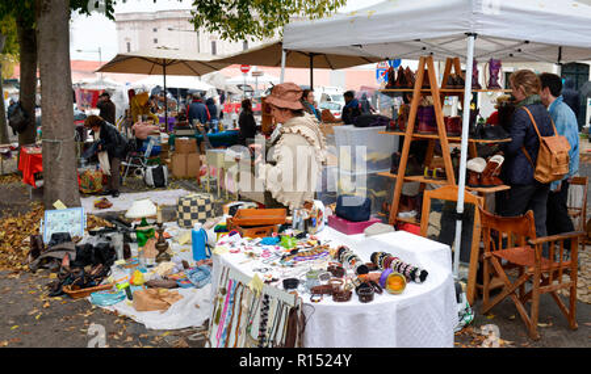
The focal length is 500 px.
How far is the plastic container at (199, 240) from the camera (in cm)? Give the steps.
Edge pixels: (198, 222), (200, 261)
Actual size: about 39.1 cm
Size in pixels = sqrt((200 - 198)^2 + (261 - 222)^2) = 39 px
Depth = focal length * actual size / size in pixels = 500 * 39.1 / 39 = 501.3 cm
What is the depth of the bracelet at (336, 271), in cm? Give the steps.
Edge pixels: (327, 270), (345, 270)
Actual size: about 10.2 cm
Size in pixels = 345 - 327 = 18 px
Depth = focal length * actual size / size in pixels = 500 * 10.2 / 18 = 283.3 cm
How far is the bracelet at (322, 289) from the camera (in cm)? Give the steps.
Edge pixels: (310, 289), (332, 289)
Actual size: about 11.6 cm
Size in pixels = 332 - 310 = 22 px
Depth = focal length * actual size / size in pixels = 500 * 11.6 / 22 = 263.6 cm
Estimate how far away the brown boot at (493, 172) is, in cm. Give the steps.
Edge pixels: (495, 154), (495, 185)
Actual size: about 29.2 cm
Size in pixels = 185 - 154 = 31 px
Depth = focal length * actual size / size in pixels = 500 * 29.2 / 31 = 471.0 cm
